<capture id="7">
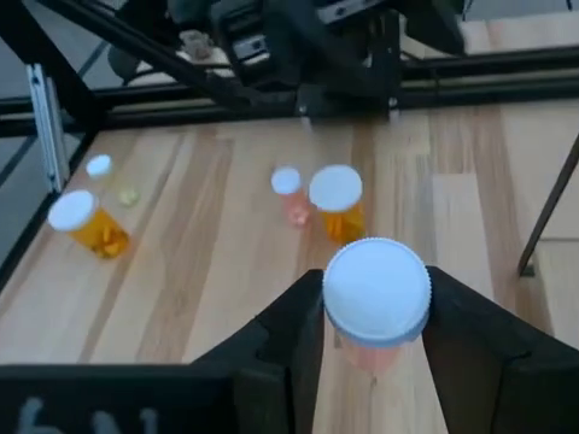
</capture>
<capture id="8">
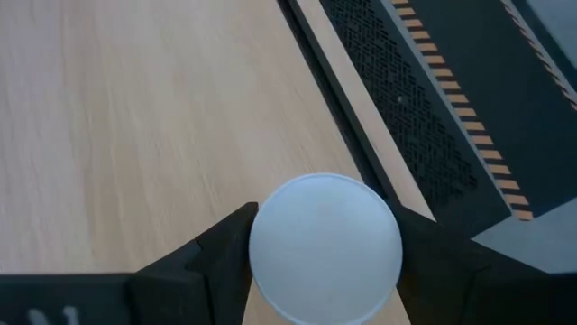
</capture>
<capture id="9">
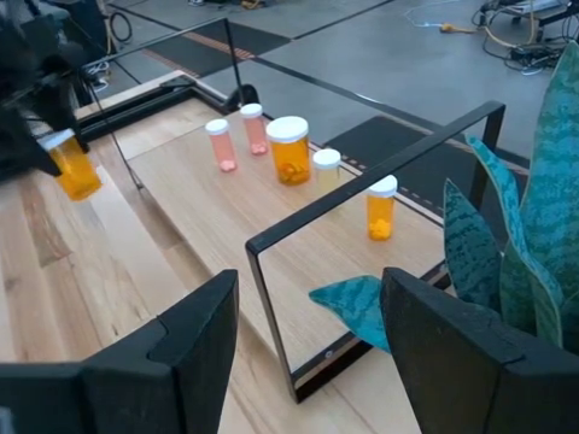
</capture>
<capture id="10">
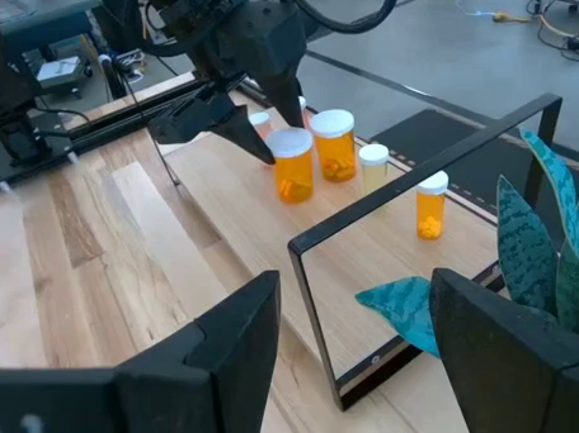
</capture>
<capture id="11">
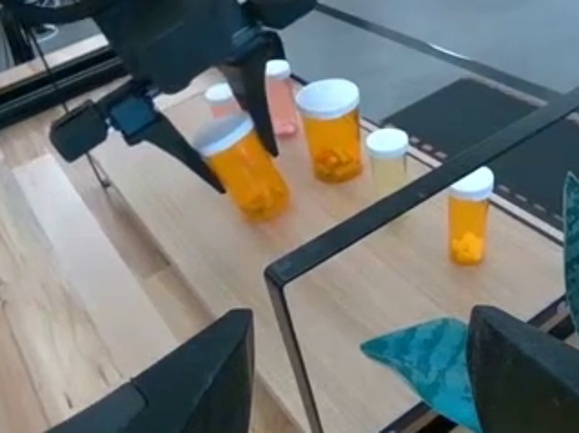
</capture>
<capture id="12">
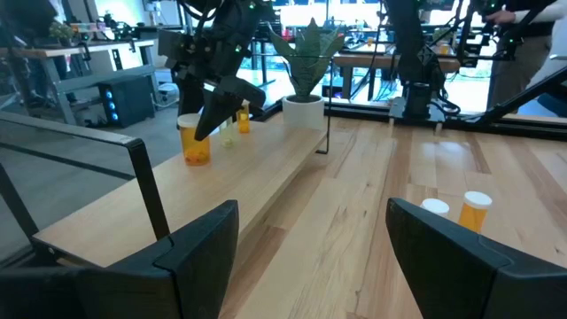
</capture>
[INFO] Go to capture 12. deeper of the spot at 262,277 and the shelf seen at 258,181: The shelf seen at 258,181.
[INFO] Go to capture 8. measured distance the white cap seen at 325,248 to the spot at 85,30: 19.0 cm.
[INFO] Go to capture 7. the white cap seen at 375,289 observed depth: 9.0 cm.
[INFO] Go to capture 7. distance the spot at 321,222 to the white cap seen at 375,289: 30.4 cm.
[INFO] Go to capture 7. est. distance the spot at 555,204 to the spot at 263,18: 21.7 cm.
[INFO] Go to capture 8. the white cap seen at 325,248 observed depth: 7.8 cm.
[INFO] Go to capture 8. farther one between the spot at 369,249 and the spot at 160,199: The spot at 160,199.
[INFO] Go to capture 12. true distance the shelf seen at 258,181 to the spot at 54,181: 241.4 cm.
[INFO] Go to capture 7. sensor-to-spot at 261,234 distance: 40.3 cm.
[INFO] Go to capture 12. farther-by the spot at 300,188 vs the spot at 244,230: 15.3 cm.
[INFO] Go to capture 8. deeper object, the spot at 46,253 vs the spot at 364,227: The spot at 46,253.
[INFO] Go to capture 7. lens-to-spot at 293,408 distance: 7.1 cm.
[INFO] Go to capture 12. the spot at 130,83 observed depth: 312.8 cm.
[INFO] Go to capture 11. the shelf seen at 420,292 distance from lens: 35.3 cm.
